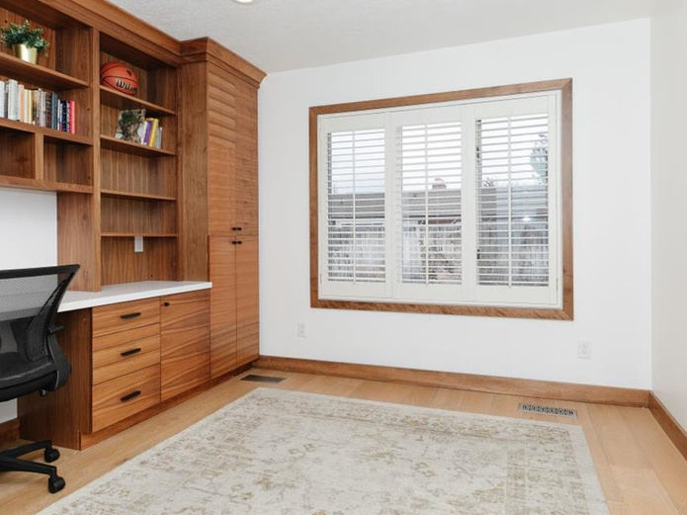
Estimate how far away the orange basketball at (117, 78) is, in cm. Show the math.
Endpoints: (100, 70), (138, 84)
Real span: about 28.3 cm
Span in pixels = sqrt((138 - 100)^2 + (84 - 70)^2) = 40 px
Focal length: about 440 px
Depth = focal length * real span / span in pixels = 440 * 28.3 / 40 = 311.3 cm
